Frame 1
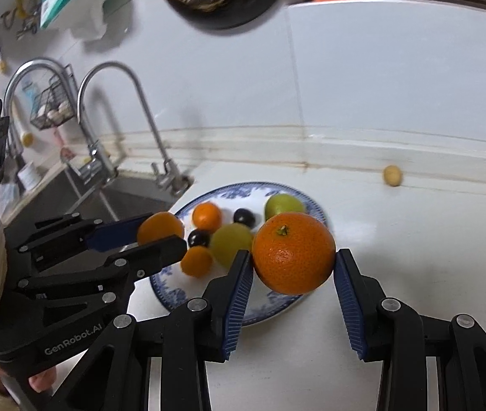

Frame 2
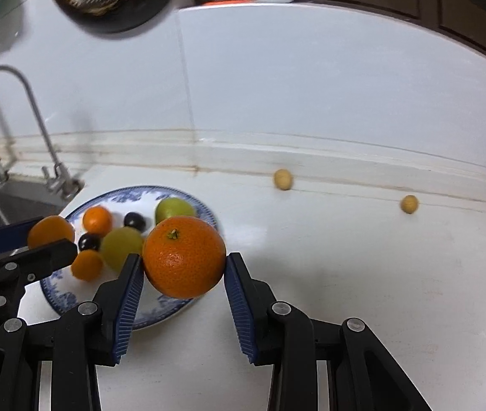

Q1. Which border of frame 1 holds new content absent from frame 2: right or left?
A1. Left.

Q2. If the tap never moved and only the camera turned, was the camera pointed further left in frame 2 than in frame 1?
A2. No.

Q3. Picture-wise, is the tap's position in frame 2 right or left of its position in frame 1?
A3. Left.

